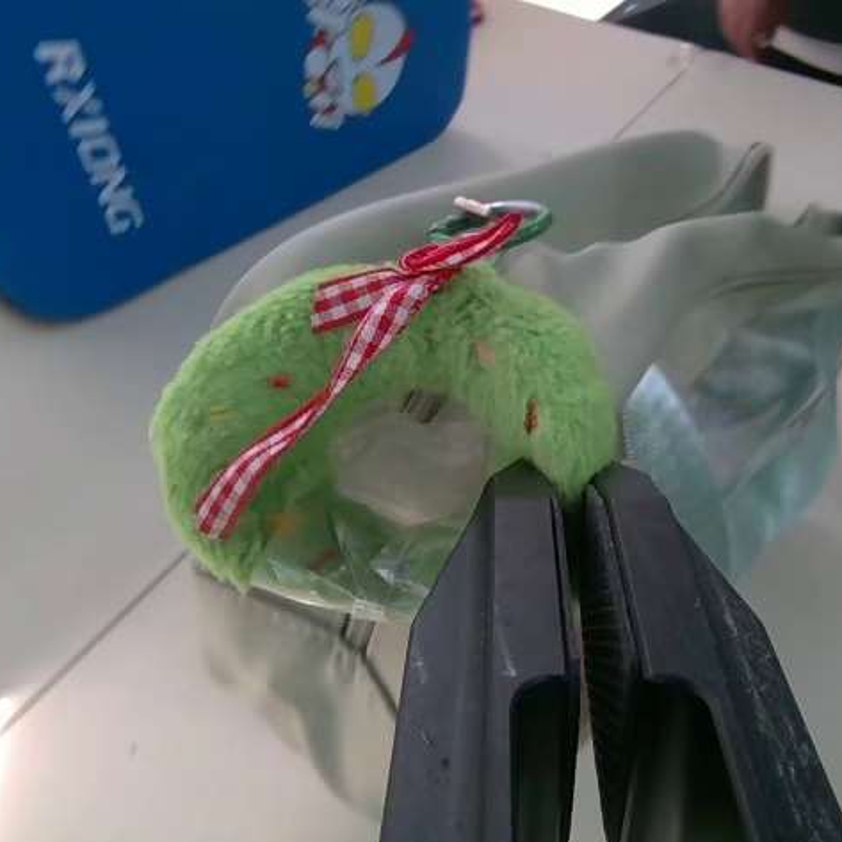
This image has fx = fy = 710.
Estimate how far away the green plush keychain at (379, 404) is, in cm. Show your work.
Physical size ≈ 6.3 cm
Opposite edges: (161, 472), (588, 340)
Size in pixels = √((588 − 161)² + (472 − 340)²) = 447 px
Depth = focal length × physical size / size in pixels = 710 × 6.3 / 447 = 10.0 cm
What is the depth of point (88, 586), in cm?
28.1
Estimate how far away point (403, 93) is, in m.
0.462
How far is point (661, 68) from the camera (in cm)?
64.4
